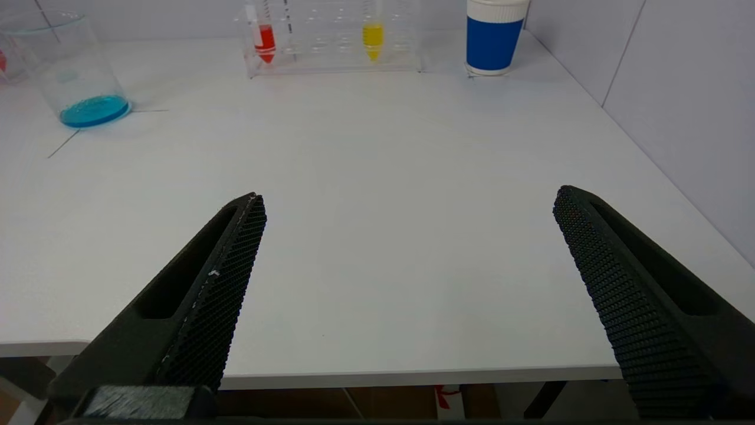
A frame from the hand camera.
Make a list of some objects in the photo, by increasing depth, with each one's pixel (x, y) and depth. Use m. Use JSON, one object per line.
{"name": "clear plastic cup", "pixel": [60, 51], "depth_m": 0.374}
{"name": "blue paper cup", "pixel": [494, 28], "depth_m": 0.452}
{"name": "test tube", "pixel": [261, 24], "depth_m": 0.488}
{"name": "test tube", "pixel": [373, 28], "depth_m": 0.495}
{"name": "clear test tube rack", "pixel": [311, 36], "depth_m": 0.635}

